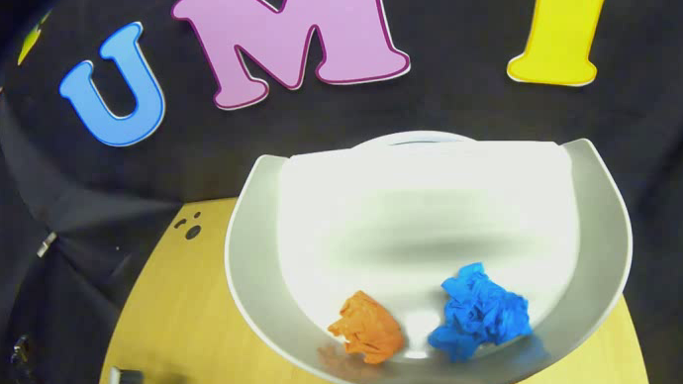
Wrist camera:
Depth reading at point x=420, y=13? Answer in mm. 356 millimetres
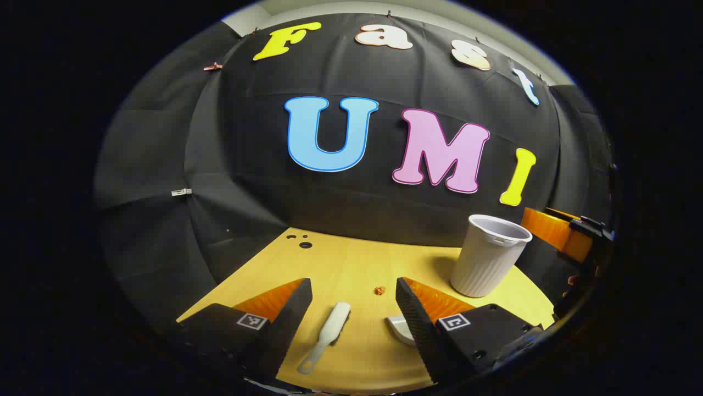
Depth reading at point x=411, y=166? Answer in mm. 575 millimetres
